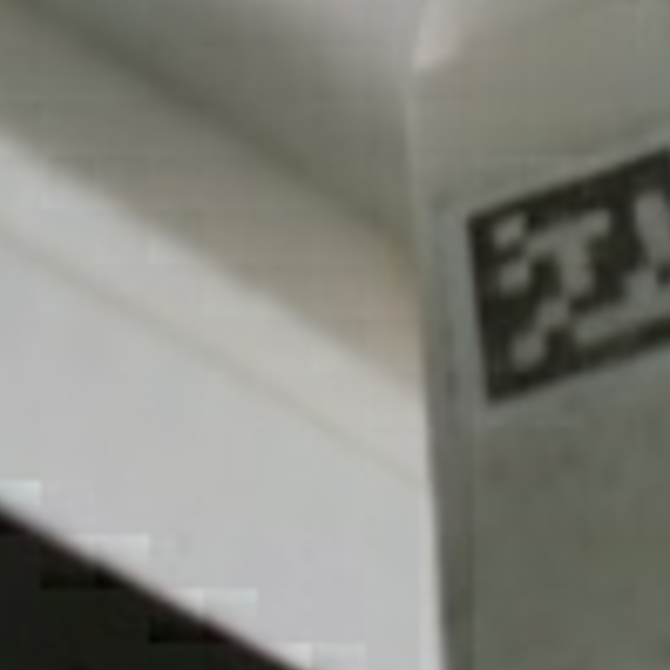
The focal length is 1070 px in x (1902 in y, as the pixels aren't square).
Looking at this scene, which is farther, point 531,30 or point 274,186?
point 274,186

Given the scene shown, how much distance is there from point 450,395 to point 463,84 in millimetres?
38

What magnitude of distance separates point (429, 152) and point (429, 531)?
3.7 centimetres

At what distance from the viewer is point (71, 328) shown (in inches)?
5.14

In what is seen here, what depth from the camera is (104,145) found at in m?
0.137

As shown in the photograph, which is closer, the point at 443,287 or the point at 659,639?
the point at 659,639

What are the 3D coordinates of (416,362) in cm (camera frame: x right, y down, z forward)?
(1.0, 0.2, 13.8)

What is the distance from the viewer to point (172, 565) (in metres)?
0.137

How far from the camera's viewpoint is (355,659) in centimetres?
14.1

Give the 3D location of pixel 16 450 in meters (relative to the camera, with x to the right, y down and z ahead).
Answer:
(-0.037, 0.007, 0.134)

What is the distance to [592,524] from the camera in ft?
0.228

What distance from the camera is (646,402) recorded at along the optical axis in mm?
75

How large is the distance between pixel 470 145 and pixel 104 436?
0.052 m

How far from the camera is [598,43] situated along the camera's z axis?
11.2 centimetres

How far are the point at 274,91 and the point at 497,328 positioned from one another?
0.231 feet

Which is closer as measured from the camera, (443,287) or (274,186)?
(443,287)

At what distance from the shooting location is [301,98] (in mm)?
151

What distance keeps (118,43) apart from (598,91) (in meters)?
0.071

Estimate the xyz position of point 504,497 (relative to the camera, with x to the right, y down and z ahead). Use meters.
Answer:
(0.012, 0.006, 0.073)

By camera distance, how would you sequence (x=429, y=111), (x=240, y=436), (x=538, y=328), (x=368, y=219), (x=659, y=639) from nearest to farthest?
(x=659, y=639)
(x=538, y=328)
(x=429, y=111)
(x=240, y=436)
(x=368, y=219)

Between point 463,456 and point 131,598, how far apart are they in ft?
0.355

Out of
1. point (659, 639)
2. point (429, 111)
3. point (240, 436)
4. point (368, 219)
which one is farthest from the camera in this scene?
point (368, 219)

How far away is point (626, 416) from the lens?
0.075m
